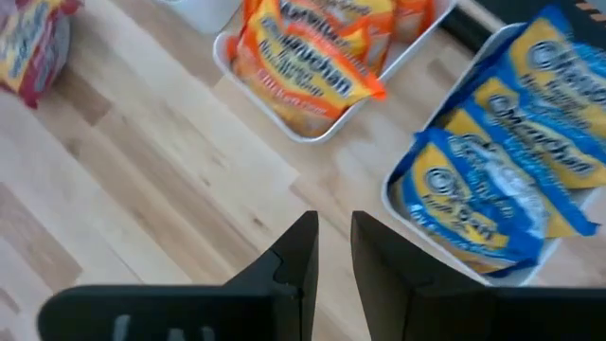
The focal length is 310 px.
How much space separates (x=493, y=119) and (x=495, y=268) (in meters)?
0.122

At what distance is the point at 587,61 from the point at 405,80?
15.2 cm

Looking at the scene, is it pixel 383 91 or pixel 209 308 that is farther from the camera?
pixel 383 91

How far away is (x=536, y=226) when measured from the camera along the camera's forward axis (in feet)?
0.705

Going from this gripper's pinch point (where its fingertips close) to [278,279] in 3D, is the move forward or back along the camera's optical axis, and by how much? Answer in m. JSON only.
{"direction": "back", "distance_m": 0.048}

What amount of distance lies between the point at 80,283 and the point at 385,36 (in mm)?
442

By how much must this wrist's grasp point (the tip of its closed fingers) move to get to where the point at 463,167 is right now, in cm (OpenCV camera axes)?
(10.6, -2.3, 11.7)

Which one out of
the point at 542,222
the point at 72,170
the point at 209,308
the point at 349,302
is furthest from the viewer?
the point at 72,170

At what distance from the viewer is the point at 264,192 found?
351mm

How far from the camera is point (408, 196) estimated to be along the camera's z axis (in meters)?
0.252

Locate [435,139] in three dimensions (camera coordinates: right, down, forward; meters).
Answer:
(0.095, -0.024, 0.225)

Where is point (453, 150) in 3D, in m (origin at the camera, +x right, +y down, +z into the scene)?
(0.108, -0.016, 0.224)

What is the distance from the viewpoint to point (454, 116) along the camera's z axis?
0.834 feet

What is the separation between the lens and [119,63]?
38.2cm

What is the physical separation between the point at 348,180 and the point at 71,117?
0.353m

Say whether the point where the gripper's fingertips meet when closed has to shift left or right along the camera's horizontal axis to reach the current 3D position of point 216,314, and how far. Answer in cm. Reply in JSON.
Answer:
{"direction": "left", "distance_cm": 2.1}

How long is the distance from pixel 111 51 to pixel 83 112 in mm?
83

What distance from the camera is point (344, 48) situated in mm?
251

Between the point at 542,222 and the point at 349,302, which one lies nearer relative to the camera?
the point at 542,222

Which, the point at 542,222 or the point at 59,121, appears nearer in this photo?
the point at 542,222

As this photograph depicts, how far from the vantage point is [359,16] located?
0.276 m

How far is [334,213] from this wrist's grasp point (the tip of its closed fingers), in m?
0.233

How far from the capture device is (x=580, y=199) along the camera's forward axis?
24.3cm

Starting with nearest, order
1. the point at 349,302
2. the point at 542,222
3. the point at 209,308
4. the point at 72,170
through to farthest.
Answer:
the point at 209,308, the point at 542,222, the point at 349,302, the point at 72,170

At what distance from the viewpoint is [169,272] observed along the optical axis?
35.7 centimetres

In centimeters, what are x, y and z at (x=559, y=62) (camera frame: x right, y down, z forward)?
(19.7, -8.5, 23.7)

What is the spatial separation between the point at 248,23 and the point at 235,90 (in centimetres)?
11.6
